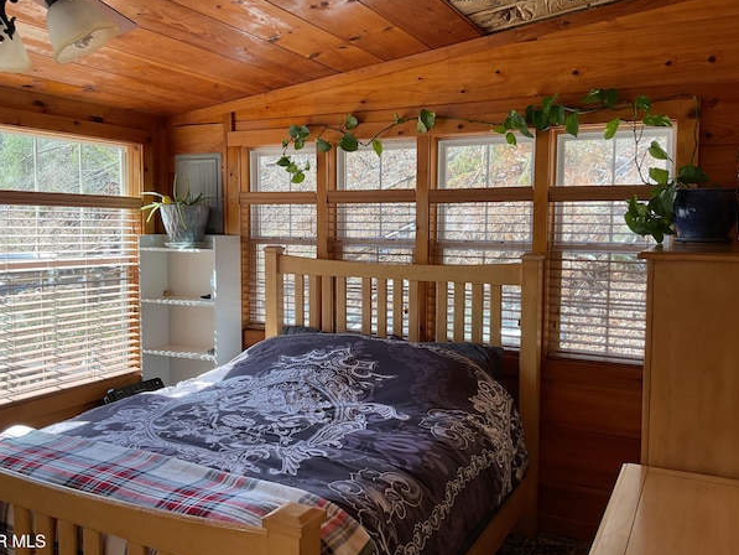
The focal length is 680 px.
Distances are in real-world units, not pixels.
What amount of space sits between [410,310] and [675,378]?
65.7 inches

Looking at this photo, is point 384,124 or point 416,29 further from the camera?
point 384,124

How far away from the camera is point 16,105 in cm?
317

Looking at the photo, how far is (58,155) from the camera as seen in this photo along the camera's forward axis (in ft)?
11.3

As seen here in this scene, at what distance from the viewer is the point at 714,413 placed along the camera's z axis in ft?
5.43

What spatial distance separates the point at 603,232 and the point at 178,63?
6.67 ft

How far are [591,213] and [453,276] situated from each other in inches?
26.1

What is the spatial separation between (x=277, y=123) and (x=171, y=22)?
113cm

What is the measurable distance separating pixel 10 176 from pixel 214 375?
137cm

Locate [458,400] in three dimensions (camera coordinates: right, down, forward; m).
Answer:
(0.34, 0.47, 2.60)

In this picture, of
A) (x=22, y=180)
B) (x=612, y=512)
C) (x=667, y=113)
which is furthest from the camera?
(x=22, y=180)

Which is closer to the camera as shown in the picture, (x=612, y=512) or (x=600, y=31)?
(x=612, y=512)

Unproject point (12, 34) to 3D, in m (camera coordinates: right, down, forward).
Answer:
(-0.81, -0.55, 1.53)

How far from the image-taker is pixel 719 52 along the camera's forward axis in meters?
2.65

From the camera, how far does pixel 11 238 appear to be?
321cm

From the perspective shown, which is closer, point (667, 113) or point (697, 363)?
point (697, 363)

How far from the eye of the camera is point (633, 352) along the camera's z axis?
9.47 feet

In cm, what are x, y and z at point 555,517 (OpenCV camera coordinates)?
(84, 108, 306)

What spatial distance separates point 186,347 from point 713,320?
304 cm

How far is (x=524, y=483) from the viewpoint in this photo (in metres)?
2.90

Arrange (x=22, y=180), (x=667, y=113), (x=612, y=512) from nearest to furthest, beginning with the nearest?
1. (x=612, y=512)
2. (x=667, y=113)
3. (x=22, y=180)

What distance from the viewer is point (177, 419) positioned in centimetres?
243

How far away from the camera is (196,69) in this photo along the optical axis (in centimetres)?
317
